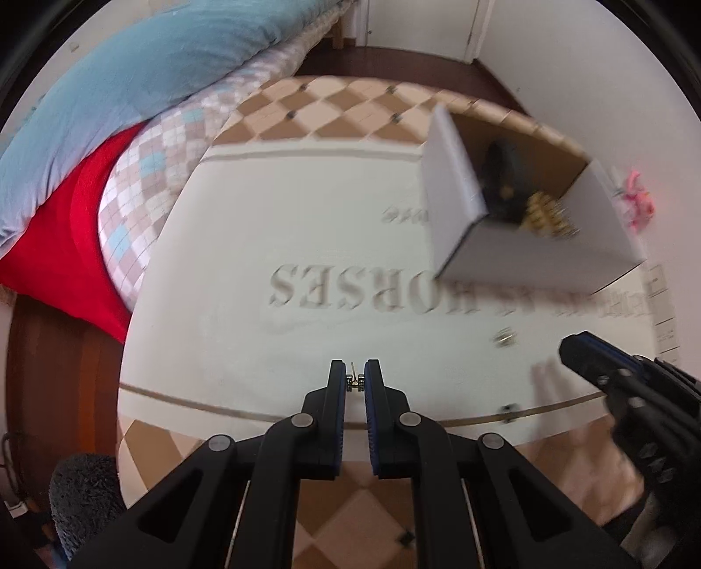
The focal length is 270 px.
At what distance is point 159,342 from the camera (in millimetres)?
159

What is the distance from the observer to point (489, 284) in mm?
180

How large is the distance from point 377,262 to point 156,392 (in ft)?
0.610

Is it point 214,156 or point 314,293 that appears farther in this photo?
point 214,156

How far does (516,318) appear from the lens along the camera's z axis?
0.568 ft

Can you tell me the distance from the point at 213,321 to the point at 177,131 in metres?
0.236

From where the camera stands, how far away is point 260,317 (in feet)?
0.553

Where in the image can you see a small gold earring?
[355, 380]

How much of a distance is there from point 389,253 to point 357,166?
95 millimetres

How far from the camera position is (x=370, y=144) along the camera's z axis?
234mm

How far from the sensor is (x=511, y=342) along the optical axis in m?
0.167

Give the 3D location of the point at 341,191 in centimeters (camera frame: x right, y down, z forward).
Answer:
(-0.8, -8.6, 20.9)

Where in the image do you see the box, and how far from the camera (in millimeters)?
(522, 219), 181 millimeters

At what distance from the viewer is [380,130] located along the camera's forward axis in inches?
9.62

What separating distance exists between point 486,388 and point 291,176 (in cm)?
22.7

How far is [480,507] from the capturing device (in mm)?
51

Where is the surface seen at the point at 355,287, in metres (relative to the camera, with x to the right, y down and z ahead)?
(0.003, -0.007, 0.178)

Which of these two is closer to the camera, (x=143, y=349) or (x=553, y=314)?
(x=143, y=349)

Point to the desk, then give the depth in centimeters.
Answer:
(246, 245), 18.8 centimeters

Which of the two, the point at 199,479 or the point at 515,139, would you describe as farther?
the point at 515,139
